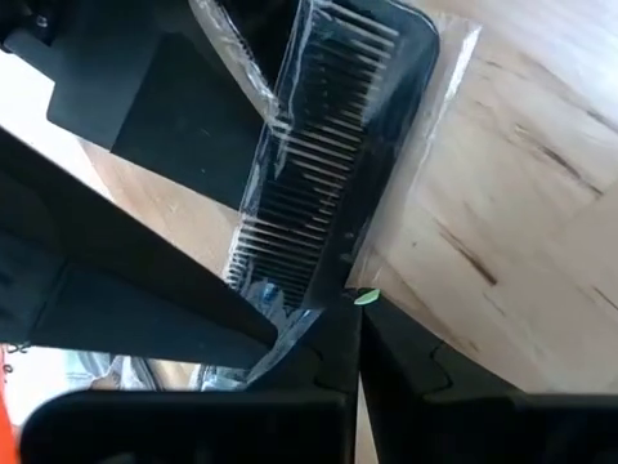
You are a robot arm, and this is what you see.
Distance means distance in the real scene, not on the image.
The estimated distance from the spot at pixel (395,147) to the spot at pixel (568,25) is 36 mm.
Relative to the camera, the spot at pixel (395,147) is deeper than the spot at pixel (401,361) by 22 mm.
The camera is separated from the spot at pixel (568,25) by 65 mm.
The distance from the camera to the spot at pixel (509,285) is 72 mm.
